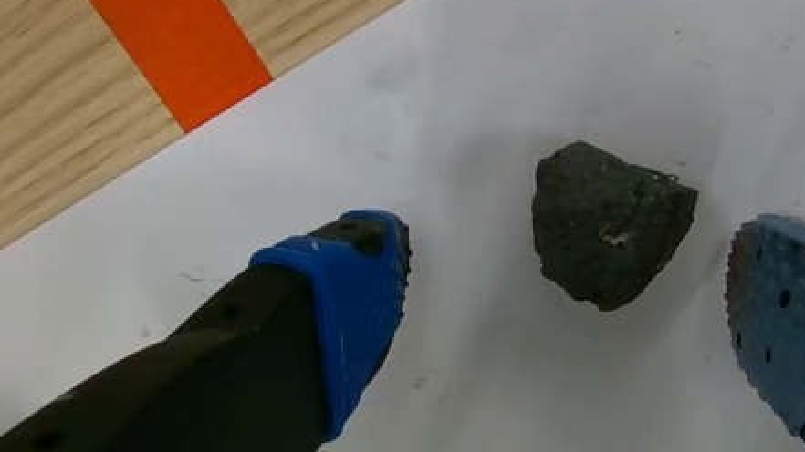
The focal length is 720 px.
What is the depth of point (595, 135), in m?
0.12
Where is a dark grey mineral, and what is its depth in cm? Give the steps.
Location: (614, 219)
Opposite edges: (533, 203), (671, 256)
Size in the image = sqrt((671 - 533)^2 + (256 - 203)^2) = 148 px
Actual size: about 2.3 cm
Depth = focal length * actual size / size in the image = 720 * 2.3 / 148 = 11.2 cm
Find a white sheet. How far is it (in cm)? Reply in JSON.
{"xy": [800, 15], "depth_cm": 10.6}
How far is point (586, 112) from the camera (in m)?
0.12
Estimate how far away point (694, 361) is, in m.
0.13
